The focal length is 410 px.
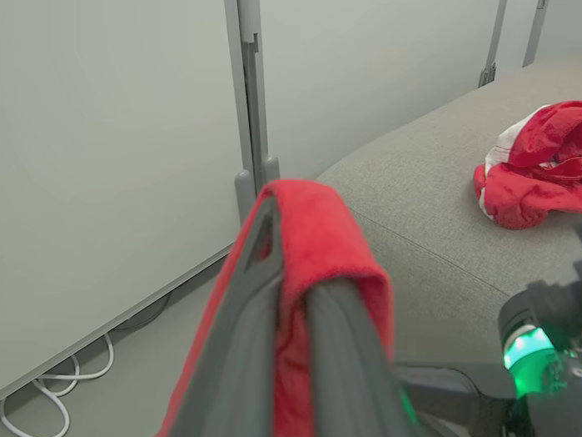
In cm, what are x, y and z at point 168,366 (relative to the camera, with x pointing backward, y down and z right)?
(-75.9, 26.5, -21.9)

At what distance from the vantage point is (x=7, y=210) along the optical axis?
54.7 centimetres

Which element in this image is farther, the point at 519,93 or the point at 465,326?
the point at 519,93

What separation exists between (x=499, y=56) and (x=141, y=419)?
1567mm

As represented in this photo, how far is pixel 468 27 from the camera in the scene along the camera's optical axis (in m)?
1.23

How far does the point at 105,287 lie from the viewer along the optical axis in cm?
70.8

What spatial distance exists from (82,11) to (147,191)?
0.29 meters

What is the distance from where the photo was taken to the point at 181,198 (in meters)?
0.75

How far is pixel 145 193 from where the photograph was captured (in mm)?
686

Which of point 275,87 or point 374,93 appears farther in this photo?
point 374,93

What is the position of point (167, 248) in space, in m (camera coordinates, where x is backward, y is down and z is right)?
(-0.770, 0.054, -0.229)

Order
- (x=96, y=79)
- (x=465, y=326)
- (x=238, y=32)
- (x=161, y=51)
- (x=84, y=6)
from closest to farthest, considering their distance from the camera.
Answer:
(x=465, y=326) → (x=84, y=6) → (x=96, y=79) → (x=161, y=51) → (x=238, y=32)

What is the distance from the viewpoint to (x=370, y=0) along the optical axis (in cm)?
86.8

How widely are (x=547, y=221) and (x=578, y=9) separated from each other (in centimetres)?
112.3

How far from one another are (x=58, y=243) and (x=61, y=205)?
63mm

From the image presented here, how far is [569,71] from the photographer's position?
917mm

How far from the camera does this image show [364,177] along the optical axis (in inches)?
22.90

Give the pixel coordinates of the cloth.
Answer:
(317, 242)
